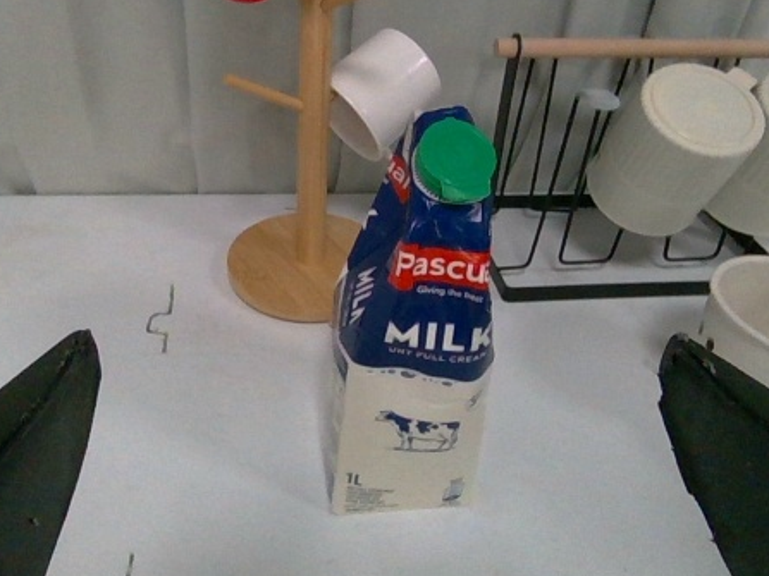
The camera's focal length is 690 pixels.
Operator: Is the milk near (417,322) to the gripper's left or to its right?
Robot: right
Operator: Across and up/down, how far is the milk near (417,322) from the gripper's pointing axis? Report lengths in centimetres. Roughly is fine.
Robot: 4 centimetres right, 11 centimetres down
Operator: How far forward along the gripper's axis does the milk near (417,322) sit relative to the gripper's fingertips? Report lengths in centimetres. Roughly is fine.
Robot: 13 centimetres
